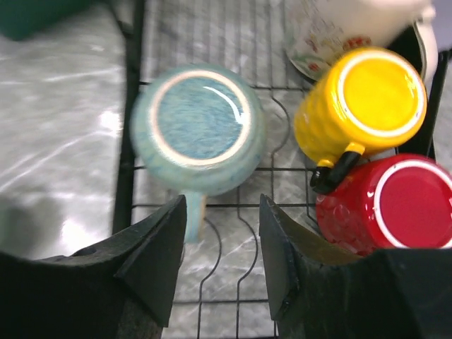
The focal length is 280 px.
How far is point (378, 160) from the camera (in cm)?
21.5
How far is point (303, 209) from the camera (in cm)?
30.2
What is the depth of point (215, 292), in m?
0.279
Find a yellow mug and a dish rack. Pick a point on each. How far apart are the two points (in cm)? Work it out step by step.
Yellow mug: at (366, 107), depth ≈ 21.0 cm
Dish rack: at (236, 34), depth ≈ 33.1 cm
Offset in the image plane ≈ 14.9 cm
Depth offset = 33.1 - 21.0 = 12.1 cm
Straight-line distance = √(offset in the image plane² + depth offset²) = √(14.9² + 12.1²) = 19.2 cm
